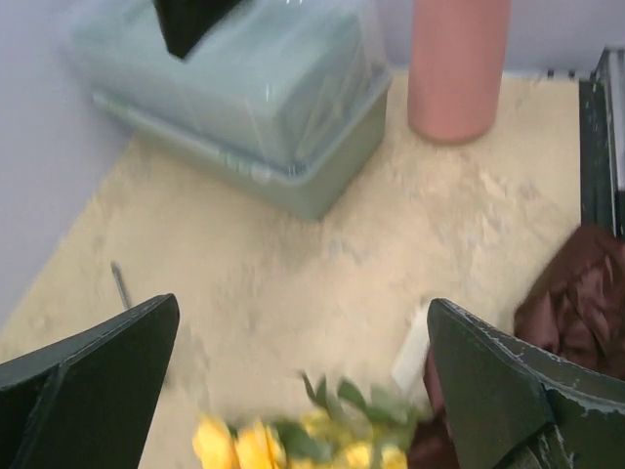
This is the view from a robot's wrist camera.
Question: Estimate the distance between the camera and the point at 416,269. I need it in cm.
Answer: Depth: 50.0 cm.

Question: Give me the depth of the point at 460,316. I need it in cm.
Answer: That's 11.9 cm.

Question: Which is further into the scene, the point at 221,349 or the point at 384,417?
Answer: The more distant is the point at 221,349.

Question: Is the point at 334,387 nearer the camera than the point at 482,201, or is it the reverse?
Answer: The closer one is the point at 334,387.

Question: How far does the point at 556,39 lie from the point of view of this shot? I need it in cm.
Answer: The point at 556,39 sits about 62.9 cm away.

Question: Estimate how far the point at 556,39 lies from the point at 482,201 in the physical scene. I need it in cm.
Answer: Roughly 31.5 cm in a straight line.

Question: Work out how far the point at 384,417 is from the point at 416,269. I need it in cm.
Answer: It comes to 19.0 cm.

